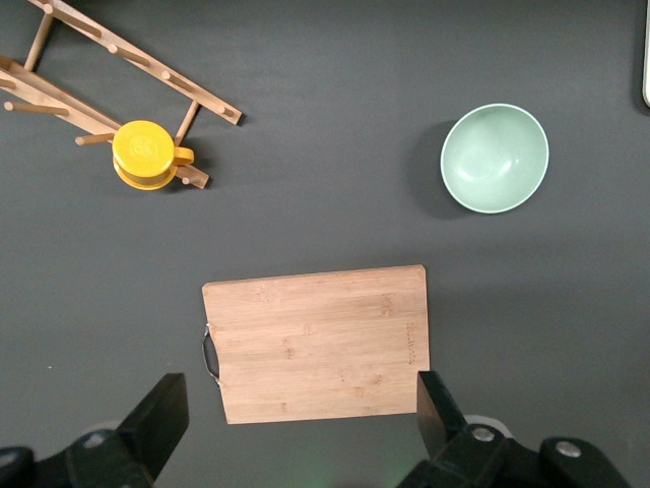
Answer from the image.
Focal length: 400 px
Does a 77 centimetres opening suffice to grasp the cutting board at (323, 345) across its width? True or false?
true

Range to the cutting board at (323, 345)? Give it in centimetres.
59.9

